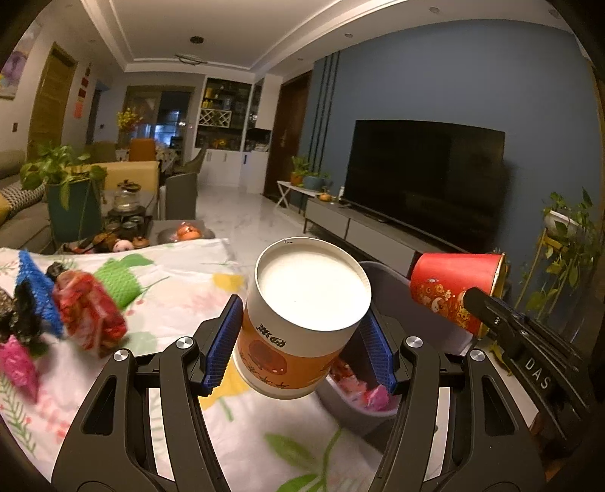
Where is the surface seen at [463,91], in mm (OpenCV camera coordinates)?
(1211, -1111, 1105)

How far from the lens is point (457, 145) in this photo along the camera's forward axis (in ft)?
3.844

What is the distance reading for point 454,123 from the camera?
124.7cm

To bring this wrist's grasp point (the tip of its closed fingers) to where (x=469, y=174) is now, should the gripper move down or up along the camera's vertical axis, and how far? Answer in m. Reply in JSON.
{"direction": "up", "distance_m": 0.465}

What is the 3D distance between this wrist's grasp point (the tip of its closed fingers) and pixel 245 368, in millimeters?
49

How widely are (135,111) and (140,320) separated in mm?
5088

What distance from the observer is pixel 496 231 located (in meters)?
1.030

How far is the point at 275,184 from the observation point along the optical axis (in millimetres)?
3965

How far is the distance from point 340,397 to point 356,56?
119.22 inches

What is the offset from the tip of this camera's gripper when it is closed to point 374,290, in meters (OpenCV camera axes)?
(0.132, 0.049, 0.254)

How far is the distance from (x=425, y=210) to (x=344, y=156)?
4.090 ft

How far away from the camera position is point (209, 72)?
136.85 inches

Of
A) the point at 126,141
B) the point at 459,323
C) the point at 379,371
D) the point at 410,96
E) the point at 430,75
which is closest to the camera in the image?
the point at 379,371

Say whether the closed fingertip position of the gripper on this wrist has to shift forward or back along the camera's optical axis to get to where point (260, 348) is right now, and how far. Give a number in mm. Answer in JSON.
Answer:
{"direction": "back", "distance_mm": 37}

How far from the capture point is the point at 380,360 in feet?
0.246

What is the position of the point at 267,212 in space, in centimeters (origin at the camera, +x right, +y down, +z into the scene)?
(-43.4, -39.5, 308.9)

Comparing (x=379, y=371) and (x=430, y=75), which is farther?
(x=430, y=75)

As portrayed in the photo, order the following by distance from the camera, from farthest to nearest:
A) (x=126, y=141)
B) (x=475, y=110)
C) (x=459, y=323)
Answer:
(x=126, y=141) → (x=475, y=110) → (x=459, y=323)

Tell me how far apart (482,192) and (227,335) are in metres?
1.562

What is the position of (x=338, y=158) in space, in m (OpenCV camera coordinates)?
(0.447, -0.952, 2.487)

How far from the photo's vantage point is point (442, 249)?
1.324 m

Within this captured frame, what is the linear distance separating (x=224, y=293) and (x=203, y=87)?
16.352ft

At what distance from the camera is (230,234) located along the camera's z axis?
7.020 ft

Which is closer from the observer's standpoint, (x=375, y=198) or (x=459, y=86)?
(x=459, y=86)

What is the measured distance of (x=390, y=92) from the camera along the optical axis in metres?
1.711

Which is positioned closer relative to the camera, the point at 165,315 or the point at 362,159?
the point at 165,315

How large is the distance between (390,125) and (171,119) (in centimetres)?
415.4
